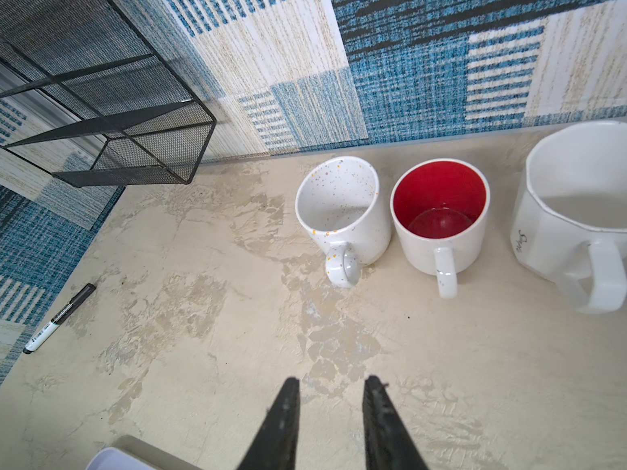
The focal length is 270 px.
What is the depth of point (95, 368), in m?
0.416
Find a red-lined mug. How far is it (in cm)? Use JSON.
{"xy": [439, 199], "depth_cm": 30.4}
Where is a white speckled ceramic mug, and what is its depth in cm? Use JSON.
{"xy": [332, 183], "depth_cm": 31.5}
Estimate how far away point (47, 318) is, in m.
0.520
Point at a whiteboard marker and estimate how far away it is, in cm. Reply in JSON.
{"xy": [78, 299], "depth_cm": 49.7}
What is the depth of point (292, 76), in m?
0.390
